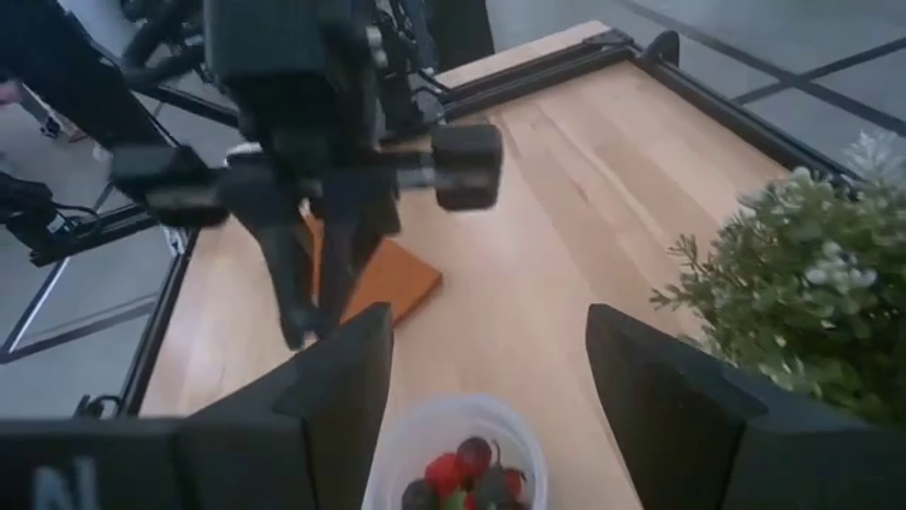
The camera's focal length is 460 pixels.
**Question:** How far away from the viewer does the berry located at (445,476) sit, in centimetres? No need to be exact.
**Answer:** The distance between the camera and the berry located at (445,476) comes out to 30 cm.

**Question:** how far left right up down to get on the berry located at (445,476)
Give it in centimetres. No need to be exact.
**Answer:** The in-plane displacement between the gripper axis and the berry located at (445,476) amounts to 2 cm left and 19 cm down.

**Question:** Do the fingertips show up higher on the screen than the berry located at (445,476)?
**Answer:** Yes.

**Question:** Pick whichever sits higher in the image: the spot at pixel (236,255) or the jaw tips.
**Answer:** The spot at pixel (236,255) is higher in the image.

